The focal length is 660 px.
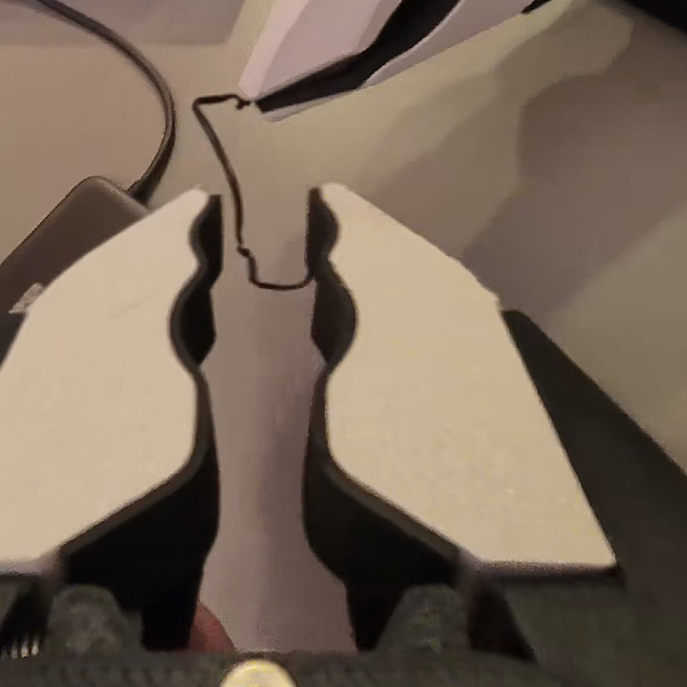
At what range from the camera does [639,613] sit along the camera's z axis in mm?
67

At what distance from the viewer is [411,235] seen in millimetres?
110

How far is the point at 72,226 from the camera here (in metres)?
0.25

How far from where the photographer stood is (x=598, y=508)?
0.243 feet

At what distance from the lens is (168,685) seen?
5.3 centimetres

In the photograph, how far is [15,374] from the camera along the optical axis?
0.08 metres

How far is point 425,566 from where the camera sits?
0.07 meters

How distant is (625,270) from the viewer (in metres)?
0.28

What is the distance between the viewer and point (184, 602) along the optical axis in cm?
22.8
